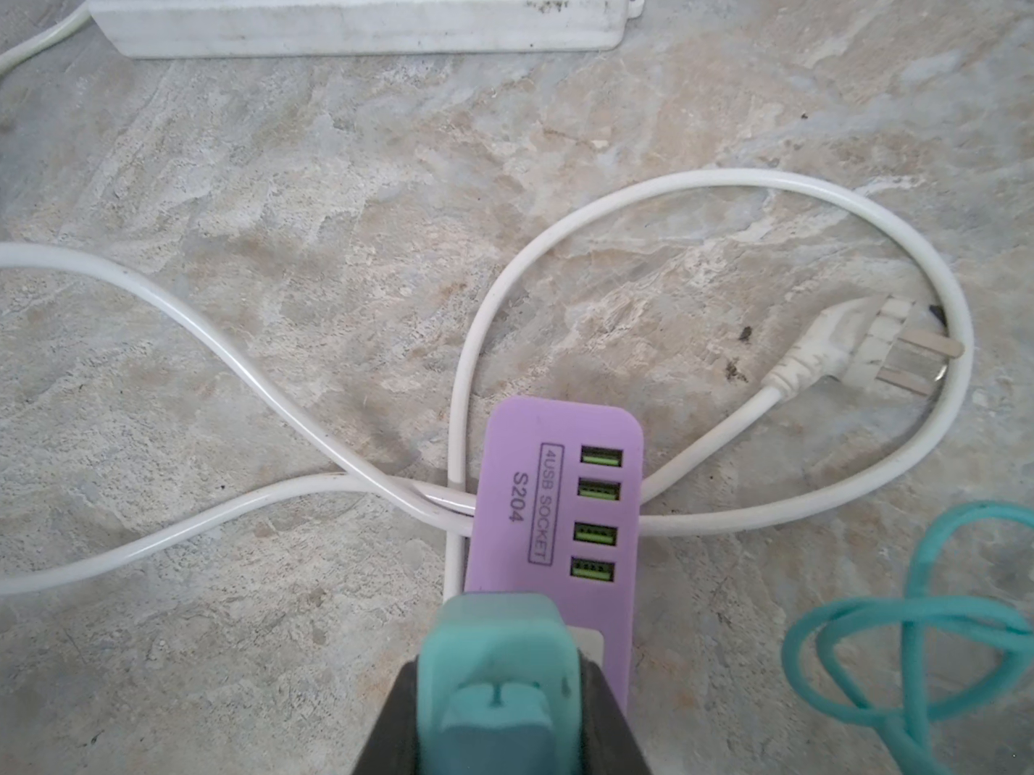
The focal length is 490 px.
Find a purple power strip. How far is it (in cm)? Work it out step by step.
Pixel: (553, 527)
Edge pixels: (471, 544), (636, 558)
Size in the image = sqrt((636 - 471)^2 + (558 - 544)^2) = 166 px
Physical size ≈ 4.8 cm
Distance = focal length * physical size / size in the image = 490 * 4.8 / 166 = 14.2 cm
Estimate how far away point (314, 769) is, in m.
0.168
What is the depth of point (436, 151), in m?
0.256
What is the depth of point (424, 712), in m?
0.077
